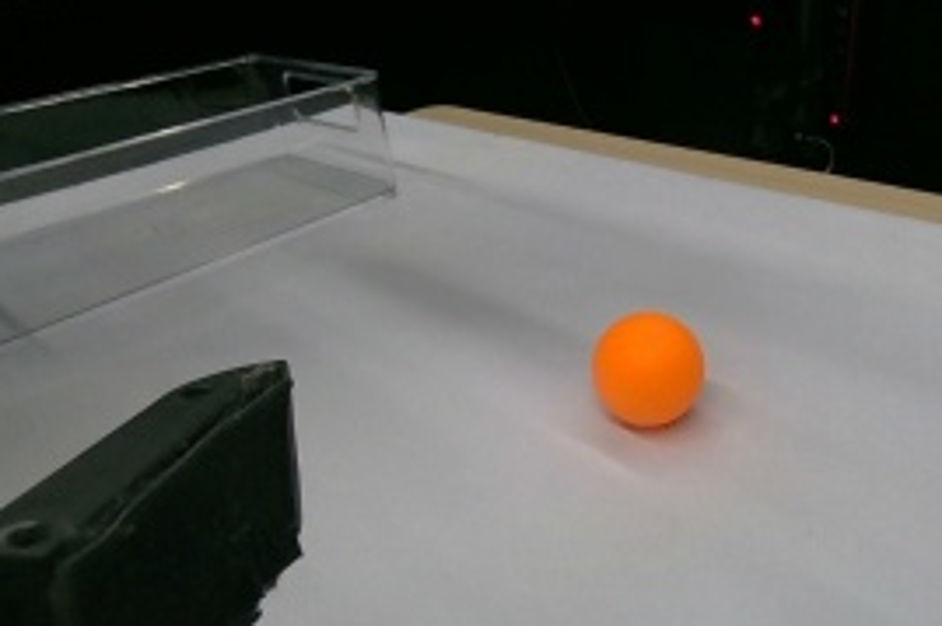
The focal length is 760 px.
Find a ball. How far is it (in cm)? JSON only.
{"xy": [649, 368], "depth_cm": 25.3}
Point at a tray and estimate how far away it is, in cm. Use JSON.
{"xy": [113, 194], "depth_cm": 37.1}
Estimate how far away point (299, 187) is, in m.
0.45
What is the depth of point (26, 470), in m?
0.28
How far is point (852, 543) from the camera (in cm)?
22.2
